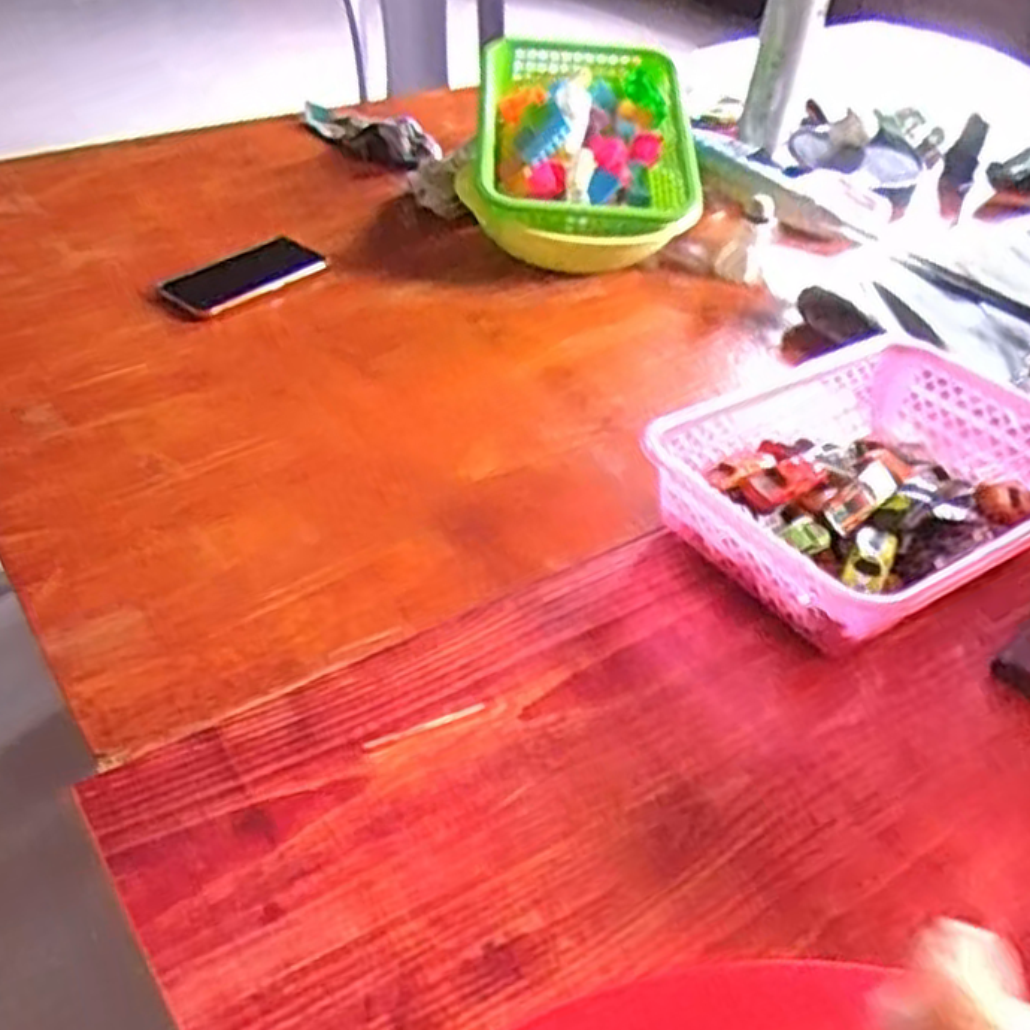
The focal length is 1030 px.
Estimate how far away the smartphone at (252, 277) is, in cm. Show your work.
Opposite edges: (169, 306), (313, 249)
Physical size across the line of sight ≈ 15.6 cm
Size in the image = √((313 - 169)² + (306 - 249)²) = 155 px
Distance from the camera = focal length · physical size / size in the image = 1030 · 15.6 / 155 = 103.7 cm
